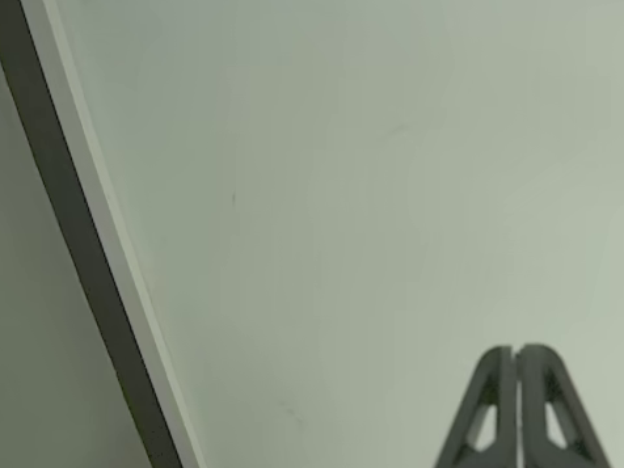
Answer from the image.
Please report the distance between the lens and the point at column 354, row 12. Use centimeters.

61.1

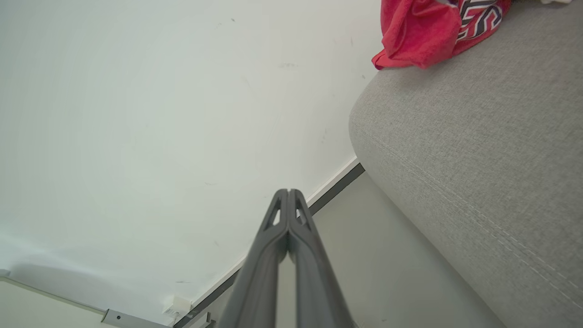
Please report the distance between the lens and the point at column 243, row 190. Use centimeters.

75.8

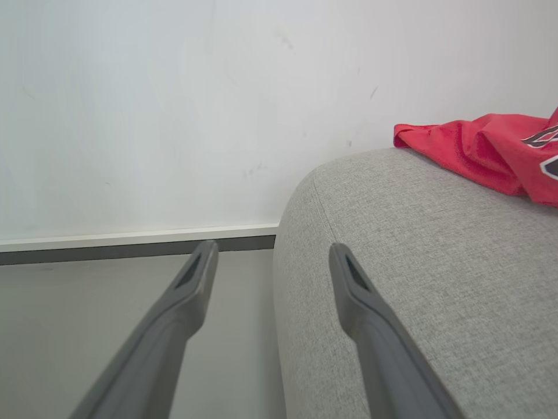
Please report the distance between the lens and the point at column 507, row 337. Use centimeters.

12.4

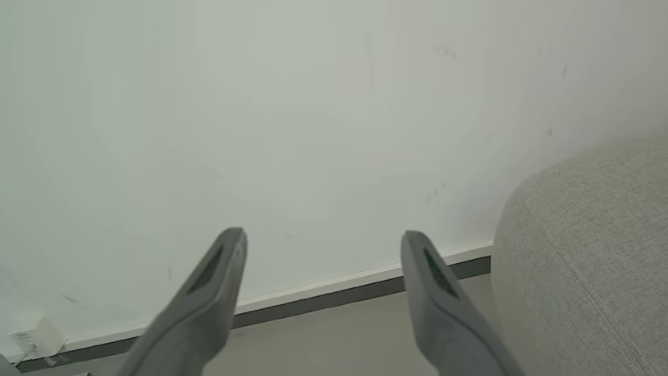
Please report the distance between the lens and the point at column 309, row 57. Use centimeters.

61.3

